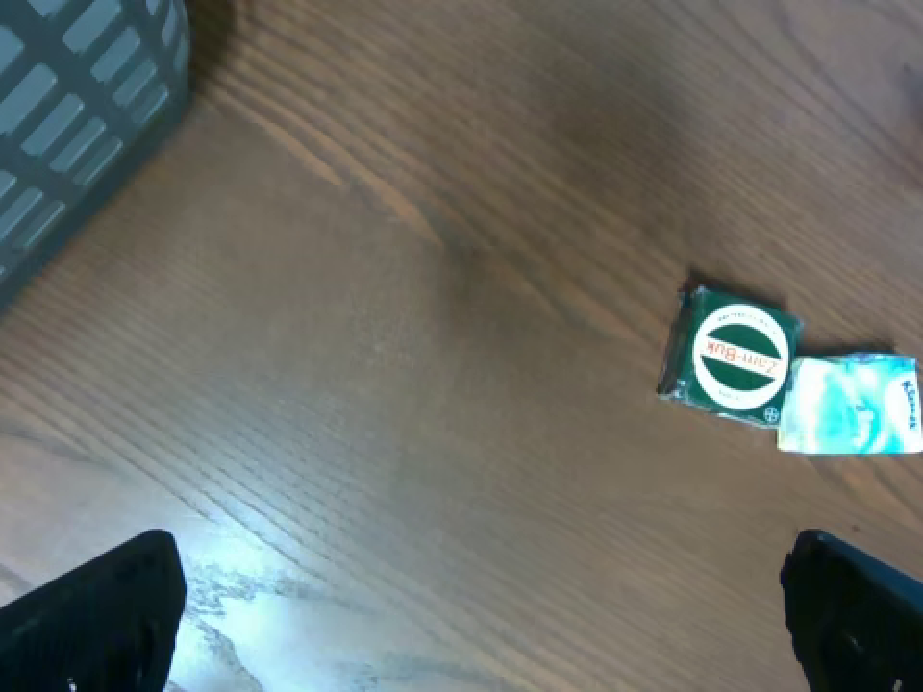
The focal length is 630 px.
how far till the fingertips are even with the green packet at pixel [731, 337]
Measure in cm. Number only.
23.0
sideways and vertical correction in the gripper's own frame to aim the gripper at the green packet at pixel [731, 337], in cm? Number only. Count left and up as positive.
-13.5, -6.9
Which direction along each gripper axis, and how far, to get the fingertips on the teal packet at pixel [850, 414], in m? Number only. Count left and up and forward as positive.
-0.200, -0.106, 0.213
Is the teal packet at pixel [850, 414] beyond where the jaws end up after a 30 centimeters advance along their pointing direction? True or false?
False
